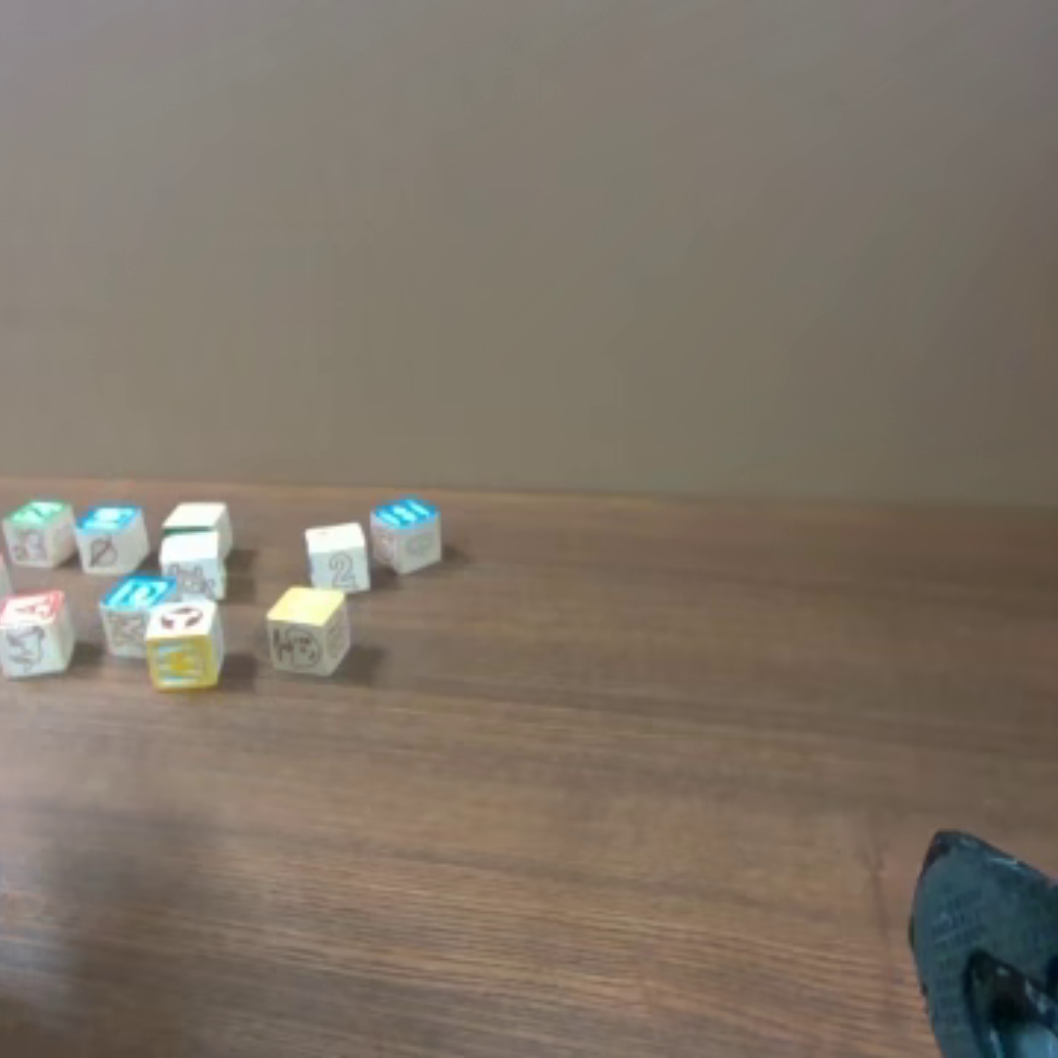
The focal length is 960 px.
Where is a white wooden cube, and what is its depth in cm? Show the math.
Location: (30, 618)
Edge pixels: (28, 594), (38, 673)
Size in the image = √((38 - 28)² + (673 - 594)²) = 80 px
Actual size ≈ 3.9 cm
Distance from the camera = focal length · actual size / size in the image = 960 · 3.9 / 80 = 46.8 cm
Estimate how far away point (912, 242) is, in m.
0.532
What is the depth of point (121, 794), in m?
0.385
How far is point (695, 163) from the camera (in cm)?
53.6
